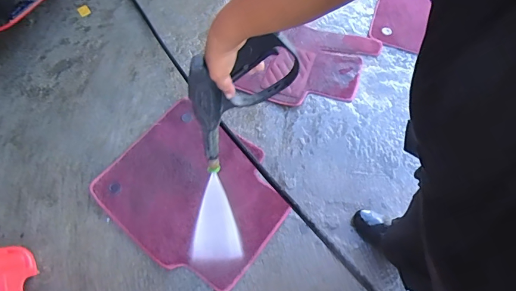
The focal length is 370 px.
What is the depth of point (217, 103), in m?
0.639
